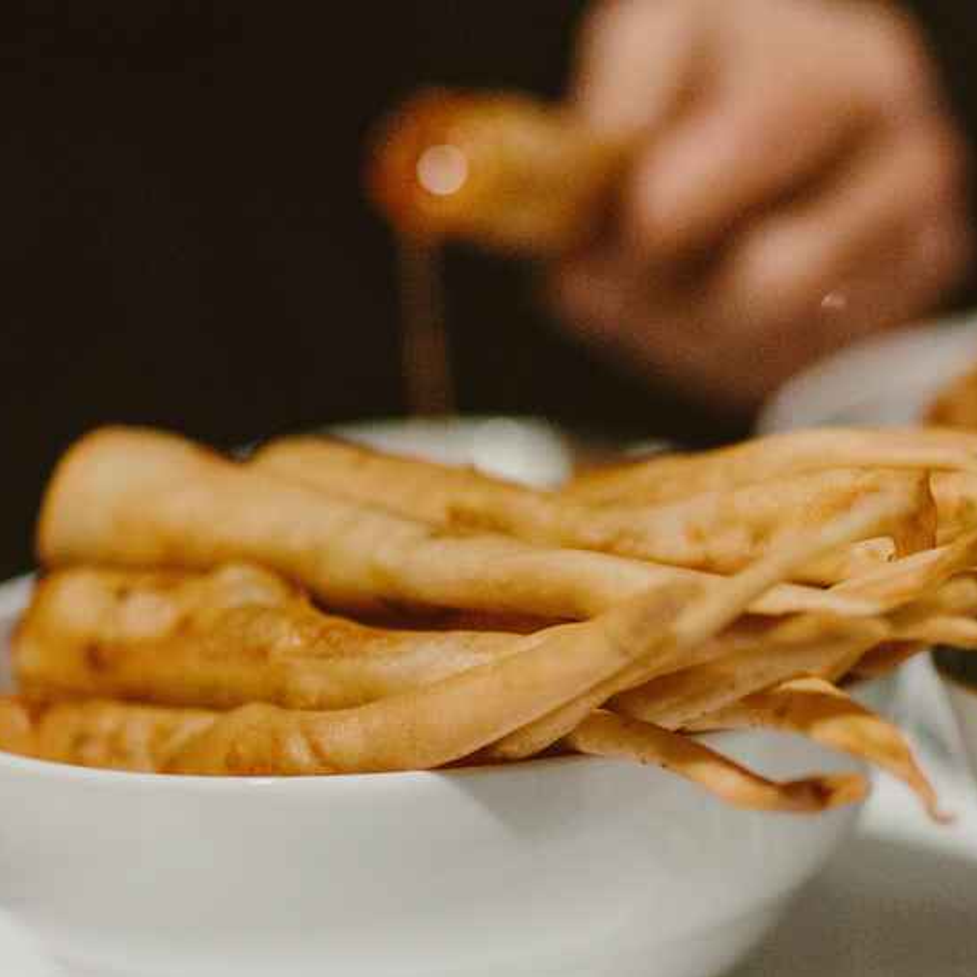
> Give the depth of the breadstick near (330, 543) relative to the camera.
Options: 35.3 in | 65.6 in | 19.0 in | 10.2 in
19.0 in
